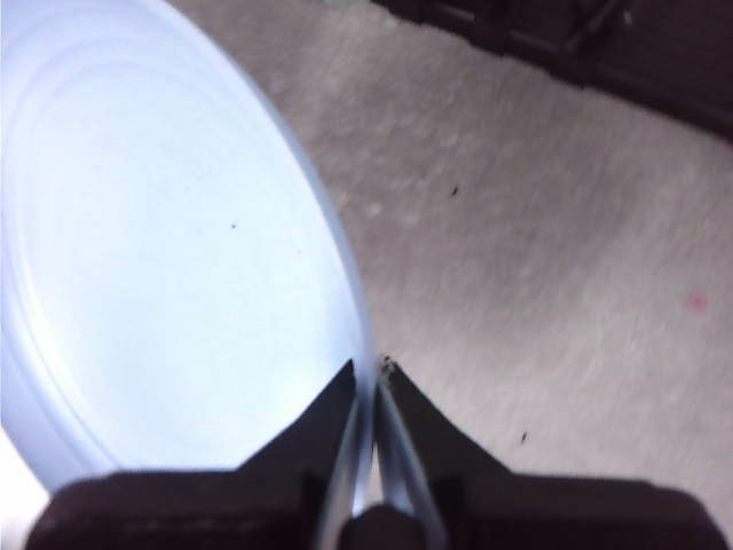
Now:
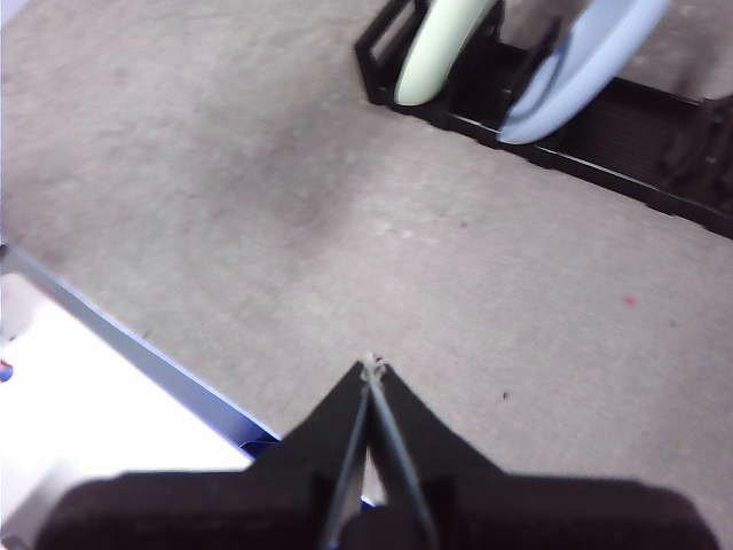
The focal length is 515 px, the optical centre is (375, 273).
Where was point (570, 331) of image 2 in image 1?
[609, 350]
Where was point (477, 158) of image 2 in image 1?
[469, 73]
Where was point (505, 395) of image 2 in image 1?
[525, 434]
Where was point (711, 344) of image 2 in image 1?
out of view
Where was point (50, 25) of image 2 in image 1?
out of view
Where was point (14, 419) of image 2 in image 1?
out of view
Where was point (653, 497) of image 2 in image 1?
on the gripper
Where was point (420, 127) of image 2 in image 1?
[376, 19]
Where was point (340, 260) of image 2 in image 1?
hidden
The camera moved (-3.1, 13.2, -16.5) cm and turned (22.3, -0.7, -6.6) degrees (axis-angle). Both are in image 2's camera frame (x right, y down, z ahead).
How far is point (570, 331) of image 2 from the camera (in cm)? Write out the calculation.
Same point in image 1: (609, 350)
Lens distortion: small
Corrected for the turn = (609, 350) rotated by (-22.3, 0.7, 6.6) degrees = (631, 615)
Disparity in y = 615 - 331 = 284 px
Pixels from centre = 615 - 273 = 342 px
Depth = (focal length × move down - pixels from centre × move ahead) / disparity = (515 × 13.2 - 342 × (-16.5)) / 284 = (6798 - (-5643)) / 284 = 12441 / 284 = 43.8 cm
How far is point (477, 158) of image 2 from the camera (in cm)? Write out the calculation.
Same point in image 1: (469, 73)
Lens distortion: small
Corrected for the turn = (469, 73) rotated by (-22.3, 0.7, 6.6) degrees = (479, 294)
Disparity in y = 294 - 158 = 136 px
Pixels from centre = 294 - 273 = 21 px
Depth = (focal length × move down - pixels from centre × move ahead) / disparity = (515 × 13.2 - 21 × (-16.5)) / 136 = (6798 - (-346.5)) / 136 = 7144.5 / 136 = 52.5 cm
